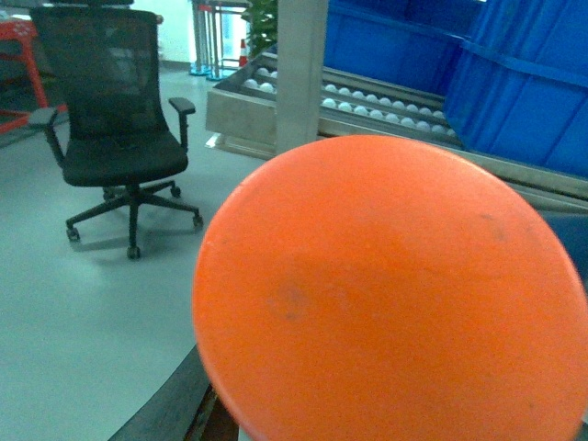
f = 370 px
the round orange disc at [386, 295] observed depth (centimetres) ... 6.4
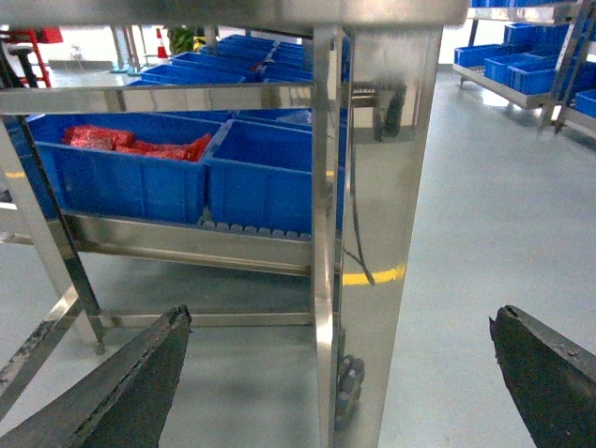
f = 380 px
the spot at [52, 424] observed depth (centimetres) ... 6.3
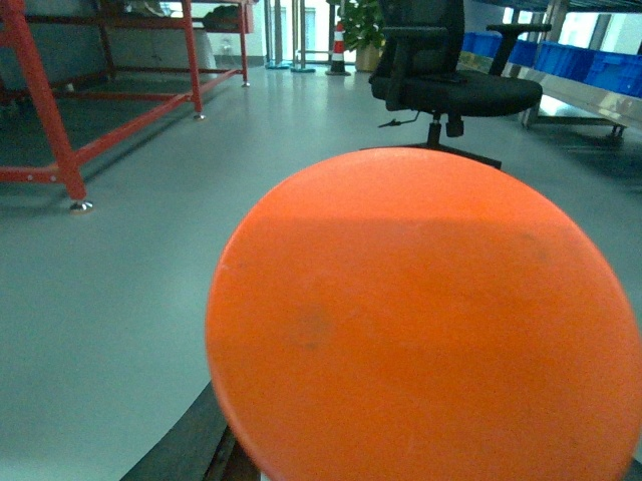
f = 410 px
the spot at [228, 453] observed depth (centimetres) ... 6.8
